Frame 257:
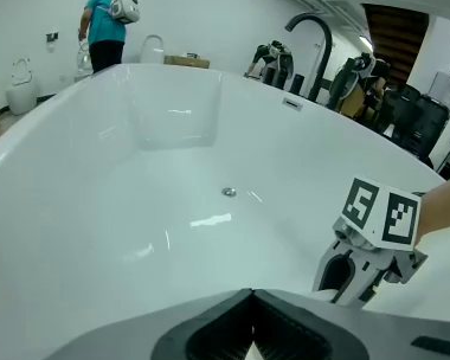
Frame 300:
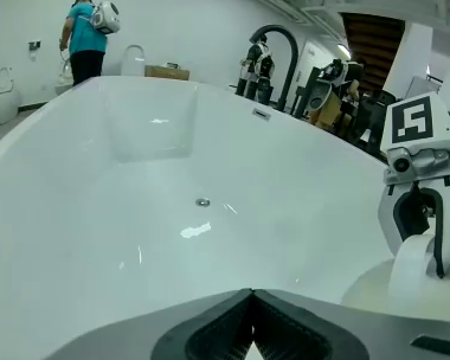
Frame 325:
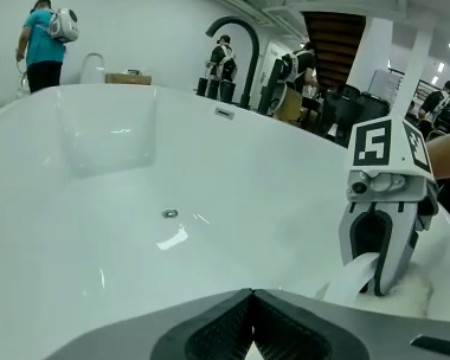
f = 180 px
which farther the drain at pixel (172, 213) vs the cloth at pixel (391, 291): drain
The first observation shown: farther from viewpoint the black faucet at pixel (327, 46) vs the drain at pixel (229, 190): drain
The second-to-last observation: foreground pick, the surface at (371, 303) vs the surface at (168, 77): surface at (371, 303)
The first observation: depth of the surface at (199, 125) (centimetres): 111.9
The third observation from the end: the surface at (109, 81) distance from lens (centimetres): 78.3
